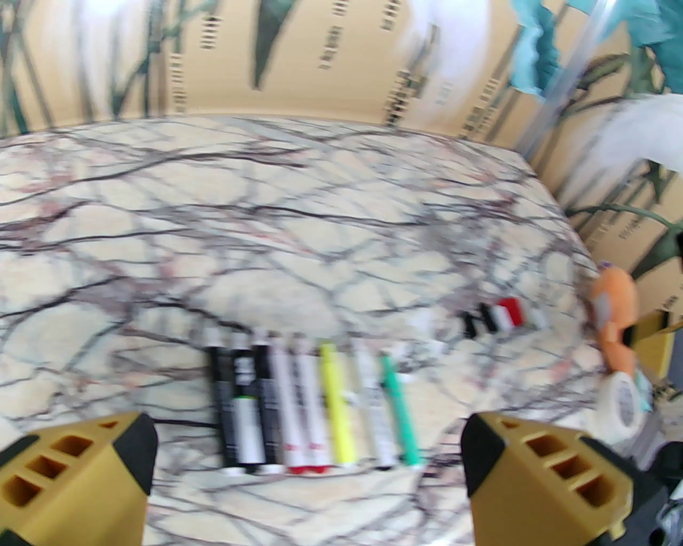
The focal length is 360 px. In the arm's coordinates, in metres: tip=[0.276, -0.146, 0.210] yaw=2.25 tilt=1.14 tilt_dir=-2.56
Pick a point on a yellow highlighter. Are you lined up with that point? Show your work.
Yellow highlighter: pixel (333, 384)
Spot straight below the gripper: (244, 469)
Gap right in the image ≈ 0.073 m
Gap up in the image ≈ 0.078 m
Image right, in the arm's axes = (cos(yaw), sin(yaw)) = (cos(2.25), sin(2.25)) = (-0.628, 0.778)
Image up, in the arm's axes = (-sin(yaw), cos(yaw)) = (-0.778, -0.628)
Move = gap right · image right + gap up · image up = 0.073 · (-0.628, 0.778) + 0.078 · (-0.778, -0.628) = (-0.107, 0.008) m
Goal = tip + move = (0.276, -0.146) + (-0.107, 0.008) = (0.169, -0.138) m
Length of the move = √((-0.107)² + 0.008²) = 0.107 m
Lined up (within 0.02 m)? 0.107 ≥ 0.02, so no
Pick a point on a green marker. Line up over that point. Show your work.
Green marker: pixel (406, 435)
Spot straight below the gripper: (244, 469)
Gap right in the image ≈ 0.142 m
Gap up in the image ≈ 0.029 m
Image right, in the arm's axes = (cos(yaw), sin(yaw)) = (cos(2.25), sin(2.25)) = (-0.628, 0.778)
Image up, in the arm's axes = (-sin(yaw), cos(yaw)) = (-0.778, -0.628)
Move = gap right · image right + gap up · image up = 0.142 · (-0.628, 0.778) + 0.029 · (-0.778, -0.628) = (-0.112, 0.092) m
Goal = tip + move = (0.276, -0.146) + (-0.112, 0.092) = (0.164, -0.054) m
Length of the move = √((-0.112)² + 0.092²) = 0.145 m
Lined up before moving (within 0.02 m)? 0.145 ≥ 0.02, so no
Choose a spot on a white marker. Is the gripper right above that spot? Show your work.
White marker: pixel (373, 395)
Spot straight below the gripper: (244, 469)
Gap right in the image ≈ 0.116 m
Gap up in the image ≈ 0.072 m
Image right, in the arm's axes = (cos(yaw), sin(yaw)) = (cos(2.25), sin(2.25)) = (-0.628, 0.778)
Image up, in the arm's axes = (-sin(yaw), cos(yaw)) = (-0.778, -0.628)
Move = gap right · image right + gap up · image up = 0.116 · (-0.628, 0.778) + 0.072 · (-0.778, -0.628) = (-0.129, 0.045) m
Goal = tip + move = (0.276, -0.146) + (-0.129, 0.045) = (0.147, -0.101) m
Length of the move = √((-0.129)² + 0.045²) = 0.137 m
Lined up (within 0.02 m)? 0.137 ≥ 0.02, so no
